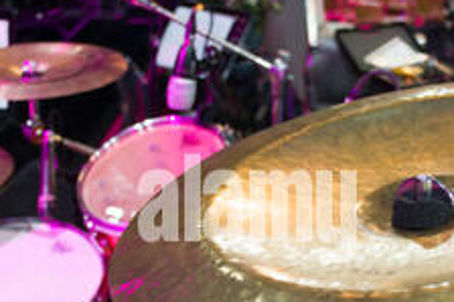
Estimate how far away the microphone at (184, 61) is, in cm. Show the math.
Edge pixels: (192, 7), (186, 113)
Real size parallel to the image plane ≈ 33.7 cm
Apparent size = √((192 - 186)² + (113 - 7)²) = 106 px
Focal length ≈ 800 px
Depth = focal length × real size / apparent size = 800 × 33.7 / 106 = 254.3 cm
